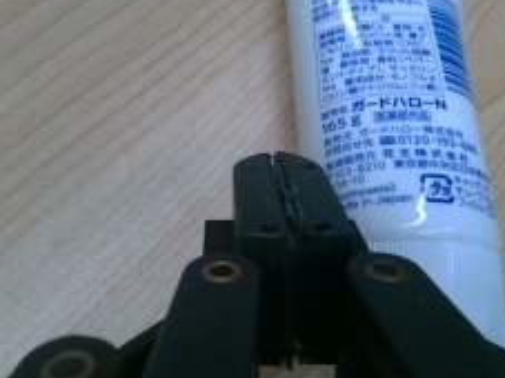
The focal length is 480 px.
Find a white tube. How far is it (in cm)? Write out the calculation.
Pixel: (388, 125)
Edges: (299, 135), (476, 112)
Size in pixels = sqrt((476 - 299)^2 + (135 - 112)^2) = 178 px
Physical size ≈ 4.2 cm
Depth = focal length * physical size / size in pixels = 480 * 4.2 / 178 = 11.3 cm
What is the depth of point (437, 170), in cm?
10.7
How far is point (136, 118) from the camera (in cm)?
13.5
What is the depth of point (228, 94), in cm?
13.9
